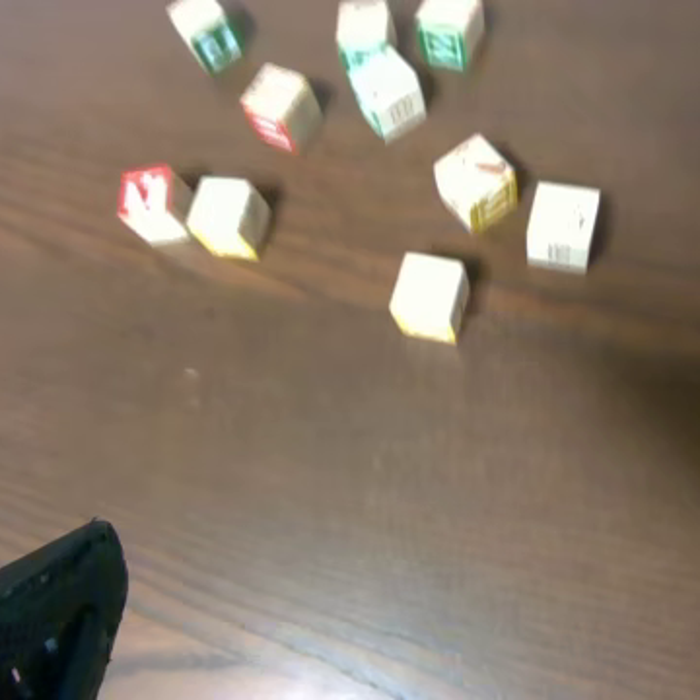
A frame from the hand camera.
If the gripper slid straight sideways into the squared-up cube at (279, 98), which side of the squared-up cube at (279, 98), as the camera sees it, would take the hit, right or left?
Right
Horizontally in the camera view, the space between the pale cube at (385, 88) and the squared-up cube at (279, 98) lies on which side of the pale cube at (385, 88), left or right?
Left
